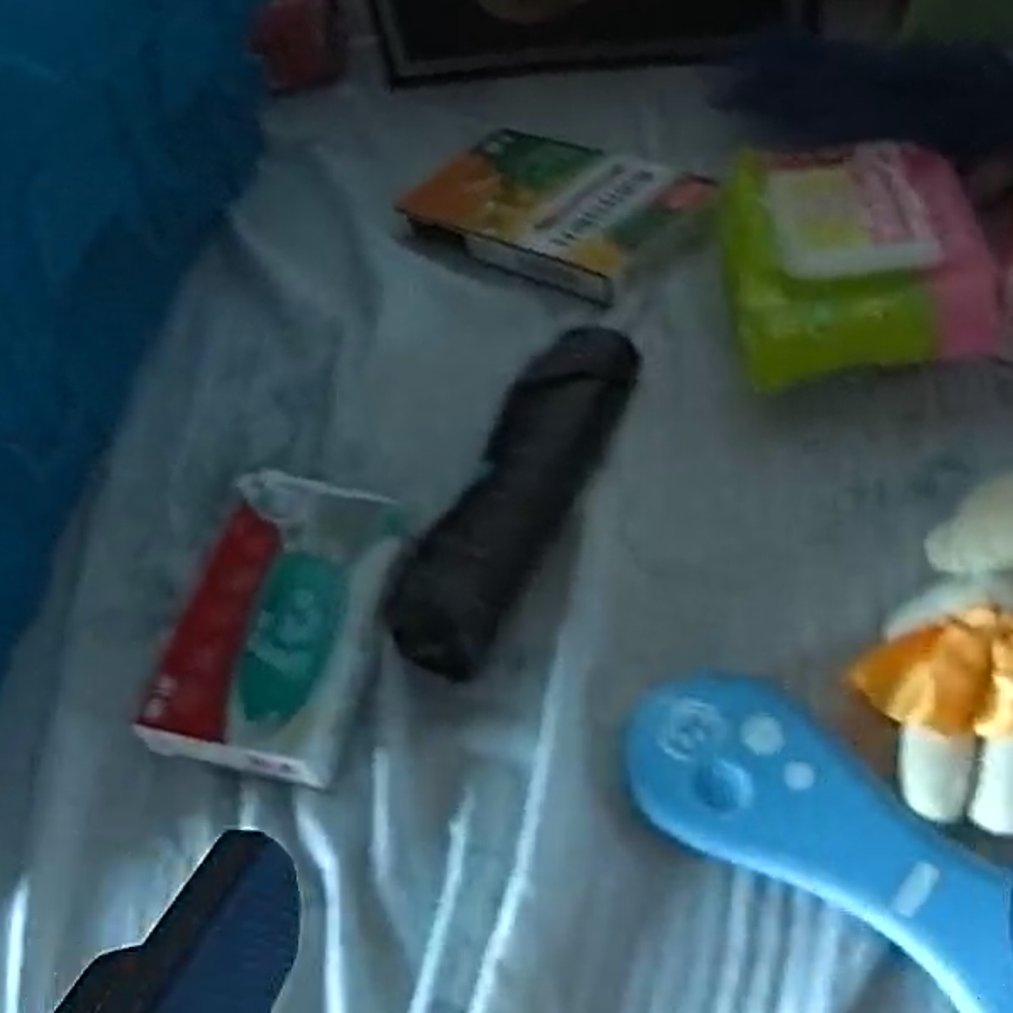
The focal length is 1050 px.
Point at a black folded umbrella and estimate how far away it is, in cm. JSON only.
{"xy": [519, 503], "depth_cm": 34.6}
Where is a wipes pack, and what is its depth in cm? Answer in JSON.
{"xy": [273, 622], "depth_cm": 33.1}
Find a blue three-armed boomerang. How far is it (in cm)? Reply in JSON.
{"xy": [951, 927], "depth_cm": 26.0}
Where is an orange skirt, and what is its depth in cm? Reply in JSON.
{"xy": [993, 656], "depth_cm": 28.3}
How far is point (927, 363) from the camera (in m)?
0.402
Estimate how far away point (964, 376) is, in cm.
39.5
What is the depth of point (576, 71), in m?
0.592
